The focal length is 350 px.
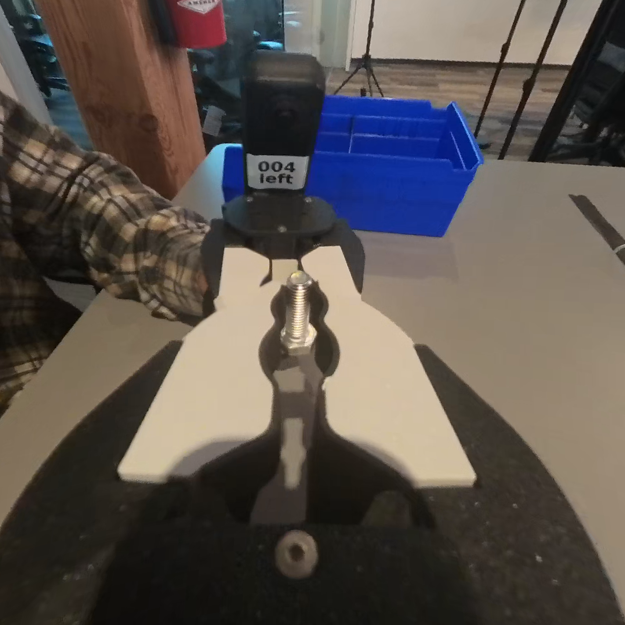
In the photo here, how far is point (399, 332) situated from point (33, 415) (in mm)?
311

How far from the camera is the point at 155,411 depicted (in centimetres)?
7.3

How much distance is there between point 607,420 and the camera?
28.9cm

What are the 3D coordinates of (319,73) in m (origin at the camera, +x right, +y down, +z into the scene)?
(0.003, -0.124, 0.183)

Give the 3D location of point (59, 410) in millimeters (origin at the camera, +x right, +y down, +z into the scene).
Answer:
(-205, 79, 277)

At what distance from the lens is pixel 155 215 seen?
1.093 ft

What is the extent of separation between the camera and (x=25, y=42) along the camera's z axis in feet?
8.562

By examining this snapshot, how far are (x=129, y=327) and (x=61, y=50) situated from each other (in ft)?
1.936

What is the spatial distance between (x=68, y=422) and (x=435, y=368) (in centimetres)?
29.6

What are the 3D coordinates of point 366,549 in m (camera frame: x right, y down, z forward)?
(0.007, 0.033, 0.050)

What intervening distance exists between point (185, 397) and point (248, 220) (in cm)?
16.3

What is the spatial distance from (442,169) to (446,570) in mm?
403

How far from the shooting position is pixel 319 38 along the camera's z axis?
3.846 meters

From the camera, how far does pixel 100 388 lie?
0.957 feet

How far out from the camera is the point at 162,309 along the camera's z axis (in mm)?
348

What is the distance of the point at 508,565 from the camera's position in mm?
53

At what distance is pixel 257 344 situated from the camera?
93 mm
